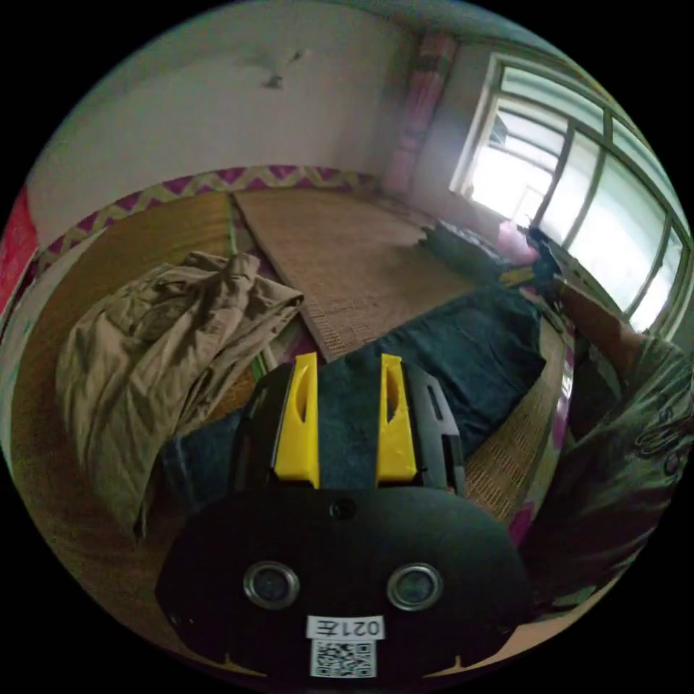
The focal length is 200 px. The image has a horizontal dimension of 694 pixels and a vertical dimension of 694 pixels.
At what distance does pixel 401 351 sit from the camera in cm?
35.4

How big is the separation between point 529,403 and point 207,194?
1898mm

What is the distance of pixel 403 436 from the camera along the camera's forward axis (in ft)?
0.239

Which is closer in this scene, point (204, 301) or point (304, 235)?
point (204, 301)

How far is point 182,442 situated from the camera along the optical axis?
168 millimetres

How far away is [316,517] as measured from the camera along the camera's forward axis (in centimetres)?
4.4

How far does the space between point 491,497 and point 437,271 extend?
2.148ft

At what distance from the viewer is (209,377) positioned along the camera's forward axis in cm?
22.2

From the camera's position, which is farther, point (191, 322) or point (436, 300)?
point (436, 300)

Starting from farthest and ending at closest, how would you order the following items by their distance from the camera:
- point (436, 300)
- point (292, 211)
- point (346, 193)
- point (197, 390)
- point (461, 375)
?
point (346, 193)
point (292, 211)
point (436, 300)
point (461, 375)
point (197, 390)

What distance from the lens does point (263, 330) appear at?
29.7 centimetres

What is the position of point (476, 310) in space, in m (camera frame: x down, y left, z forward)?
(-0.122, -0.358, 0.516)

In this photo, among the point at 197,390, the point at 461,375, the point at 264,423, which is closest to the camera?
the point at 264,423

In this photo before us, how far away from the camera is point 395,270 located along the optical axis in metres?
0.564

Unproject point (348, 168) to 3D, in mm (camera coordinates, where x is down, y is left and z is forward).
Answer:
(-1615, 36, 1358)

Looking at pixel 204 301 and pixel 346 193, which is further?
pixel 346 193

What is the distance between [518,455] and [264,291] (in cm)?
54.9

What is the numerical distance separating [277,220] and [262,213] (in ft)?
0.413

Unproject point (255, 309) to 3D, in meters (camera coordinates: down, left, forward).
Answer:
(-0.068, 0.152, 0.297)

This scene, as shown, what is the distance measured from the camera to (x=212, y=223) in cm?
58.6

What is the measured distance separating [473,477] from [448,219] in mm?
1830

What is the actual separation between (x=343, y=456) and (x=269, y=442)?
17.7 cm

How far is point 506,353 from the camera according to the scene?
0.418 metres
